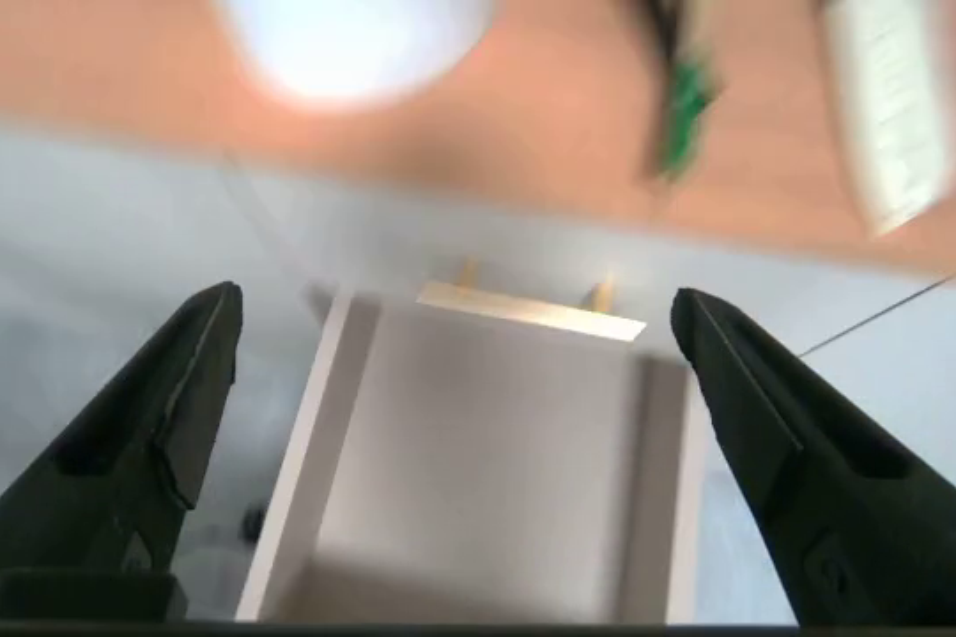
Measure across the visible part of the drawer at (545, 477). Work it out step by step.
Actual size ≈ 36.1 cm
Opposite edges: (286, 456), (699, 490)
Size in the image = √((699 - 286)² + (490 - 456)²) = 414 px
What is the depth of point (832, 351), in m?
0.344
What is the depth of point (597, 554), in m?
0.597
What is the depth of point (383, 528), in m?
0.636
